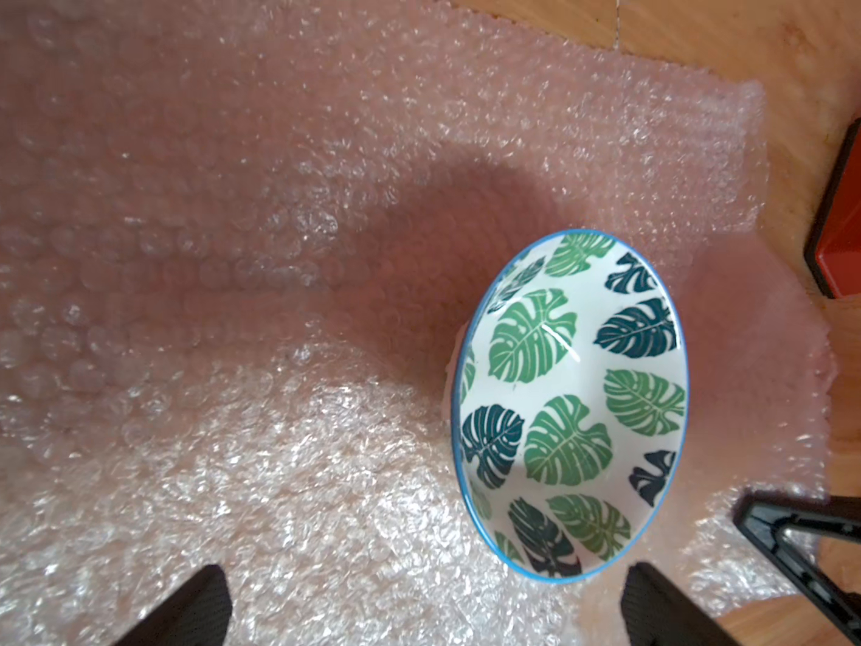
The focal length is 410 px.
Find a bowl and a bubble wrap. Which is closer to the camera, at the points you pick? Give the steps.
Bowl: pixel (571, 363), depth ~ 19.9 cm
Bubble wrap: pixel (215, 204), depth ~ 13.9 cm
Depths: 13.9 < 19.9
Answer: bubble wrap
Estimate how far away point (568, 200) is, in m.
0.22
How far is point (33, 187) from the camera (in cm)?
11.8
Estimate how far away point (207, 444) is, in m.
0.14
